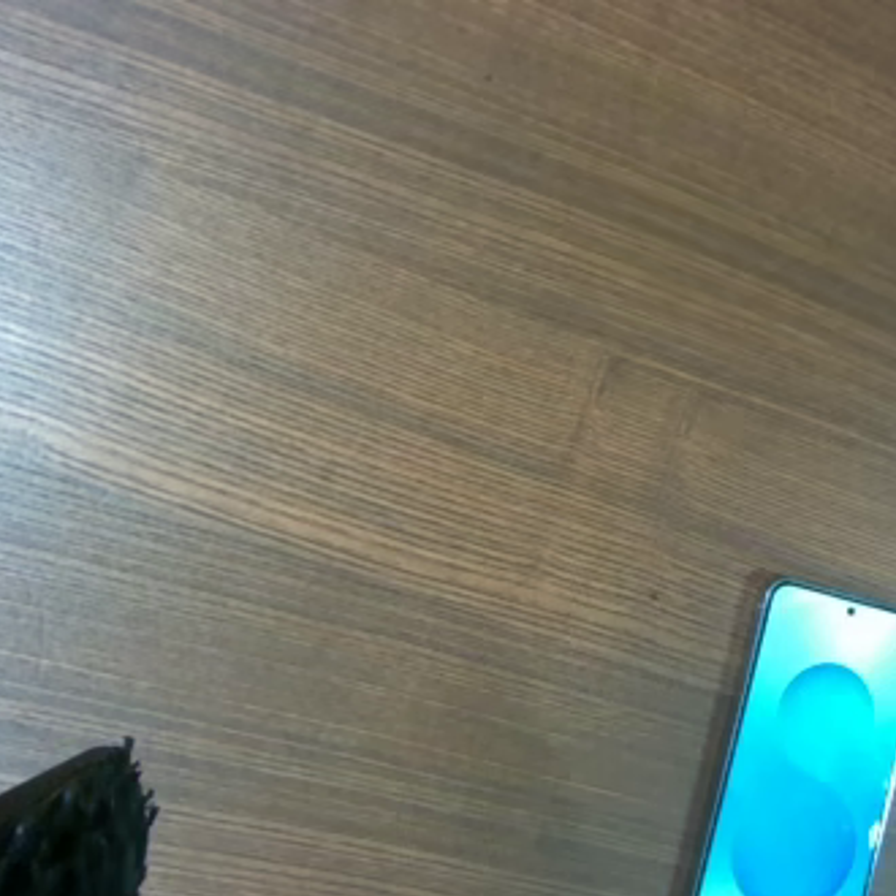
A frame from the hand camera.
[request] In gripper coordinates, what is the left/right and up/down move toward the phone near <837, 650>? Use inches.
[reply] 4.0 inches right / 5.0 inches down
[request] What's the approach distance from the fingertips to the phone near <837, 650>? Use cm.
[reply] 20.1 centimetres
